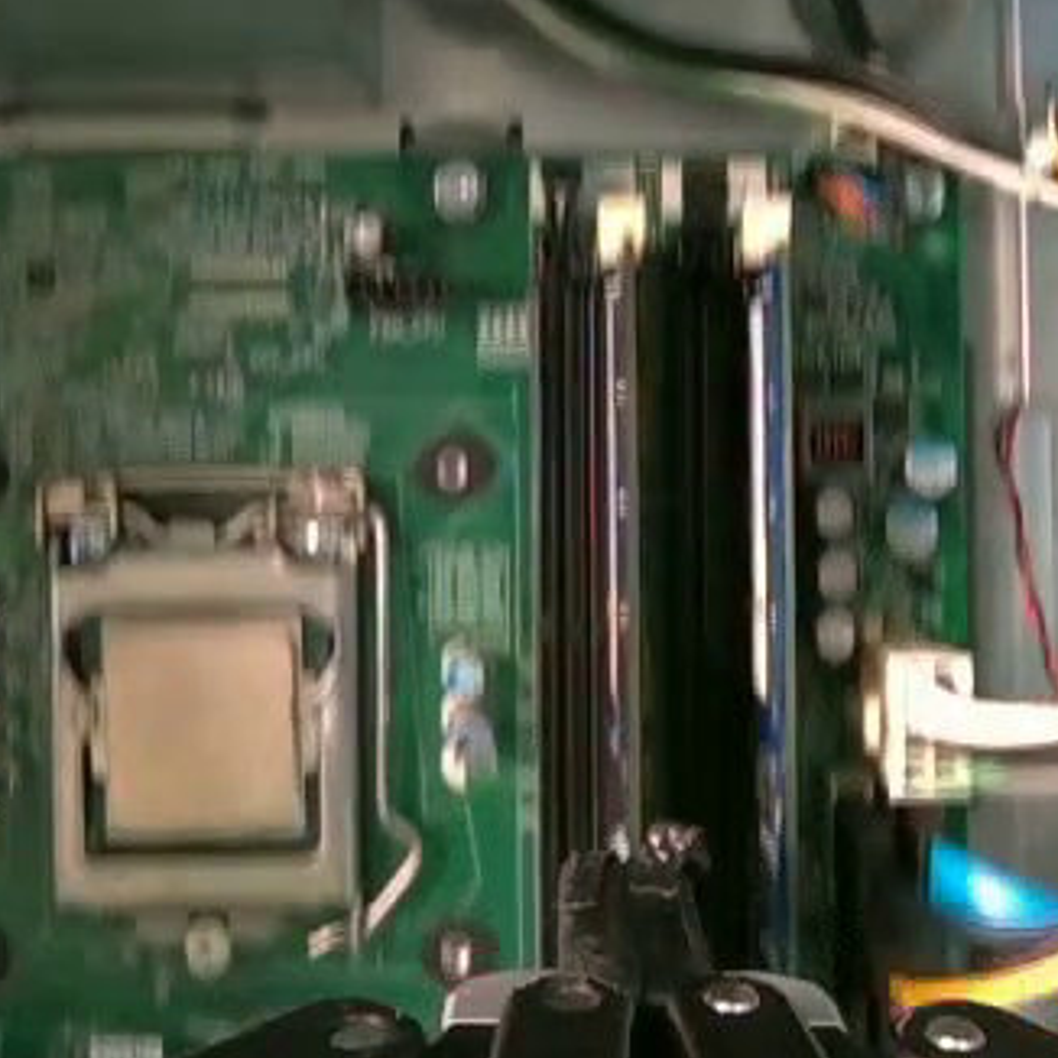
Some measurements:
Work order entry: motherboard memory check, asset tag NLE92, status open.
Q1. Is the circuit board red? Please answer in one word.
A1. No

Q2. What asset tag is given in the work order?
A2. NLE92

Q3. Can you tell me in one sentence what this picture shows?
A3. A black gripper reaches over a green computer motherboard, with its fingertips near the long memory slots.

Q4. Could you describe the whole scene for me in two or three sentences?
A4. A green circuit board sits inside a grey metal case, with a square metal-topped processor held in a frame on the left and tall dark memory slots to the right of it. Cables run along the top and right side, including a white one plugged into a pale connector. The black fingers of a gripper come in from the bottom edge.

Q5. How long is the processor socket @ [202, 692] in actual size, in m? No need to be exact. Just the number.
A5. 0.07

